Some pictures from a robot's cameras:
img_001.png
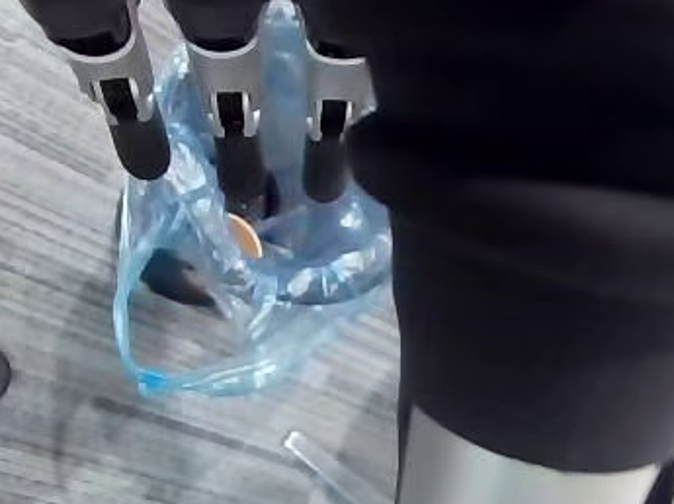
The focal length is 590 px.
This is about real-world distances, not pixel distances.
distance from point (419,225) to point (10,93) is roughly 61cm
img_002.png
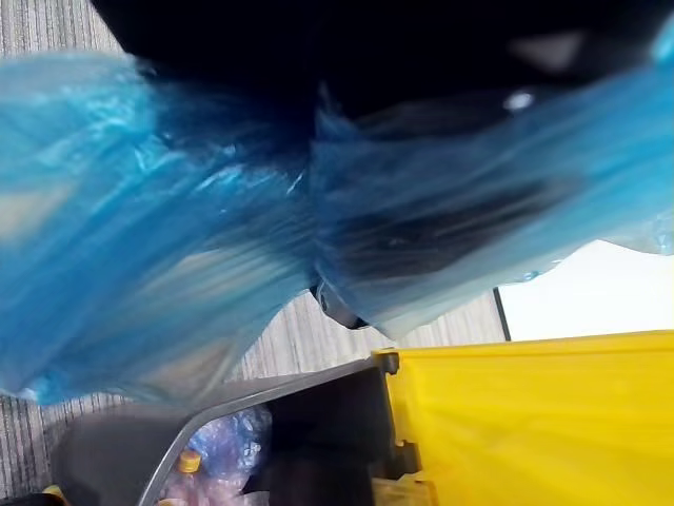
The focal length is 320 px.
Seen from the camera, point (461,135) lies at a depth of 7cm.
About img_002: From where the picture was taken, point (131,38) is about 7cm away.
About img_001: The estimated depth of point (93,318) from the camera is 58cm.
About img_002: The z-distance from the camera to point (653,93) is 8cm.
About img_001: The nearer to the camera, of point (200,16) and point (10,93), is point (200,16).
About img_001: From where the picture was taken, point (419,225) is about 7cm away.
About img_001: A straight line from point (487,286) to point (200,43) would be 10cm long.
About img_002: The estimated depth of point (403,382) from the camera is 40cm.
